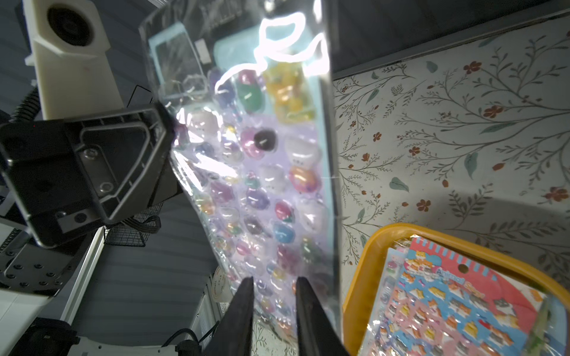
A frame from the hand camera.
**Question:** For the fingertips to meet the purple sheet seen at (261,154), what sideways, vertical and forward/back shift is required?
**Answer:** left: 0.2 inches; up: 2.4 inches; forward: 0.3 inches

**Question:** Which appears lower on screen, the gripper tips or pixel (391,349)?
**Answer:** pixel (391,349)

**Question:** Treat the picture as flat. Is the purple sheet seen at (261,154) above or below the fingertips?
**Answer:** above

